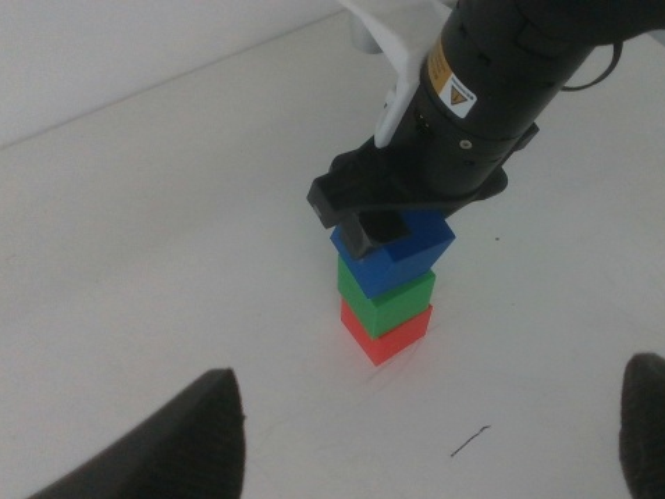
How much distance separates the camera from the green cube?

17.0 in

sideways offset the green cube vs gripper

left: 1.0 in

